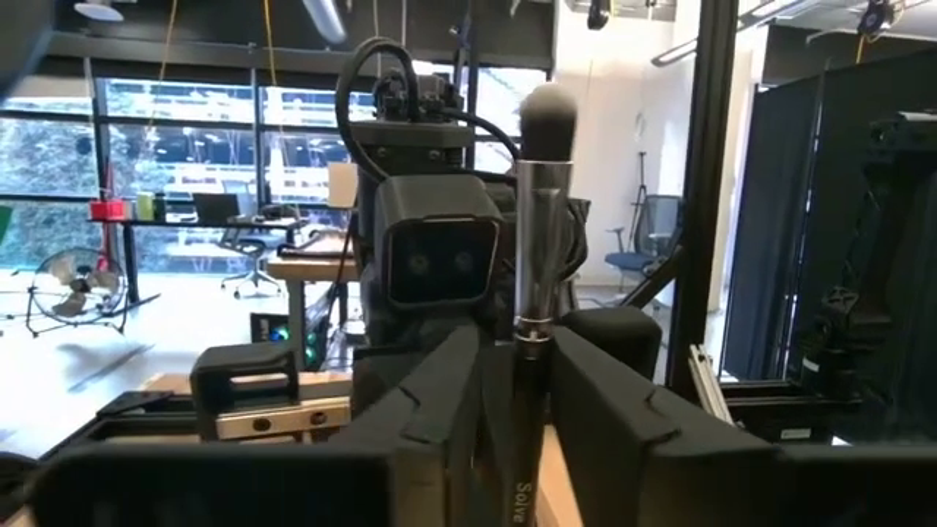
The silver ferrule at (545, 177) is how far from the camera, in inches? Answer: 3.5 in.
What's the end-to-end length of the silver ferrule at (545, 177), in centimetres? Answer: 3.7 cm.
